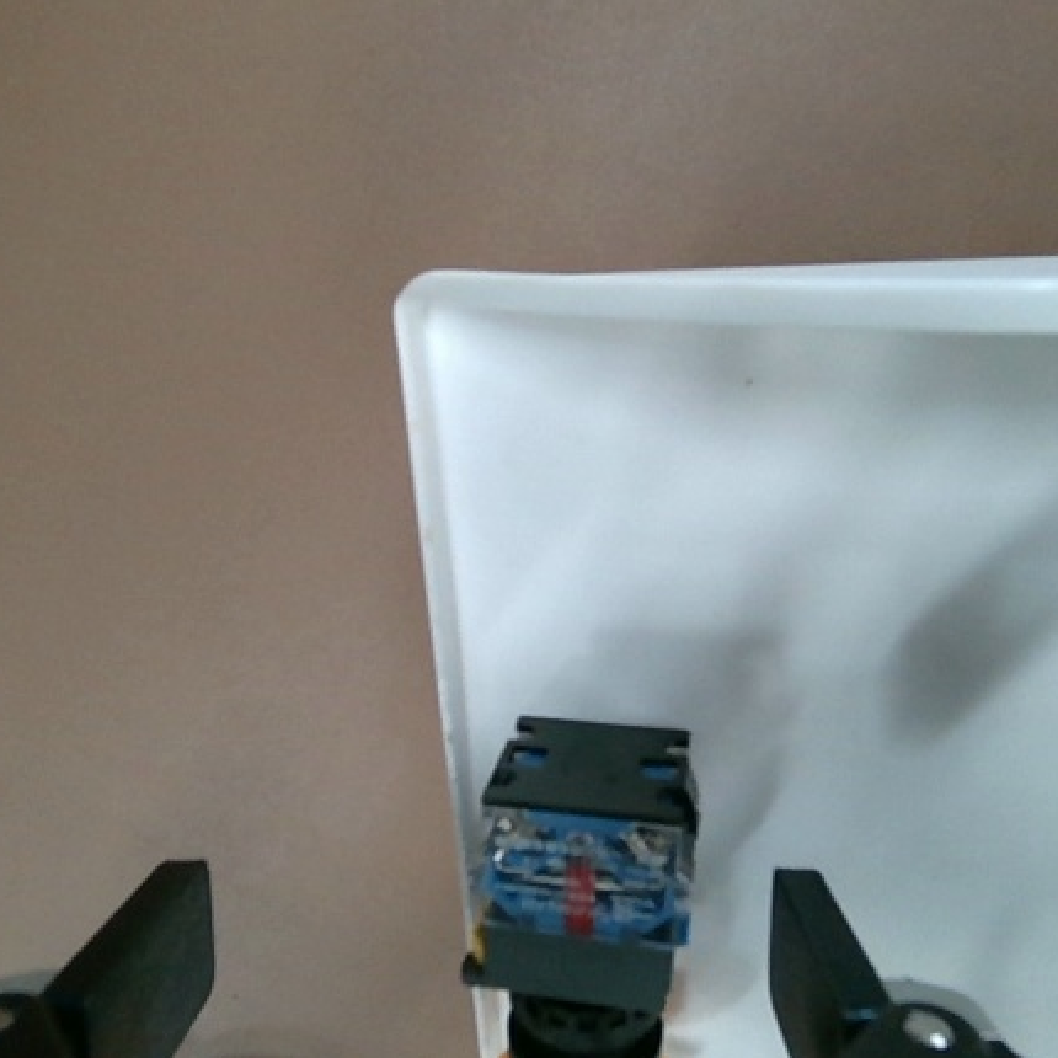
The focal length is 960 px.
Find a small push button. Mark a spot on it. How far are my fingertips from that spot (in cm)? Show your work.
Where the fingertips would meet: pixel (499, 891), depth: about 16.4 cm
Small push button: pixel (584, 874), depth: about 16.6 cm
Forward = object depth - fingertip depth = 16.6 - 16.4 = 0.2 cm
Right of the fingertips: about 1.5 cm
Down from the fingertips: about -0.2 cm
Total distance = sqrt(forward^2 + right^2 + down^2) = sqrt(0.2^2 + 1.5^2 + (-0.2)^2) = 1.5 cm
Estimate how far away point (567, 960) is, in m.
0.169
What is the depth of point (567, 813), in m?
0.166
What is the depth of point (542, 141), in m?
0.338
